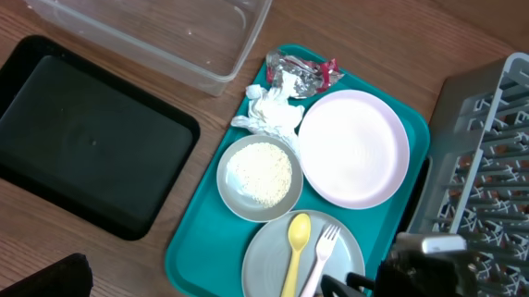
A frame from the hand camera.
Left or right: which way does the teal tray at (213, 236) travel to reach the black tray at (65, 130) in this shot? -> Left.
To bring the black tray at (65, 130) to the bowl at (246, 208), is the motion to the right or to the left in the image? -> Right.
To reach the black tray at (65, 130), which vertical direction in the picture must the bowl at (246, 208) travel? -> Up.
To get to the black tray at (65, 130), does the teal tray at (213, 236) need to travel up or down in the frame? -> Up.
